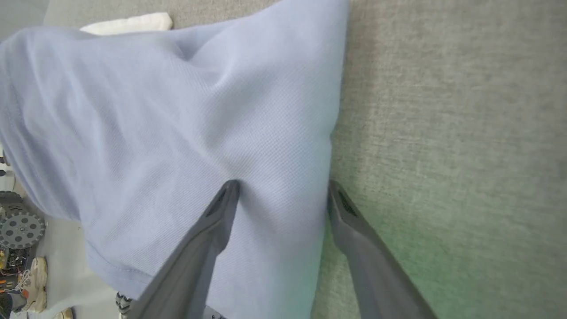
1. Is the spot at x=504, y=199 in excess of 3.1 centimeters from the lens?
Yes
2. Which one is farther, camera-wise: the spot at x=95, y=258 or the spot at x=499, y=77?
The spot at x=95, y=258
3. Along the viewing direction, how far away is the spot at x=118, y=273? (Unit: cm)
17.9 centimeters
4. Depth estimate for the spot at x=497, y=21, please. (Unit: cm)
7.0 centimeters
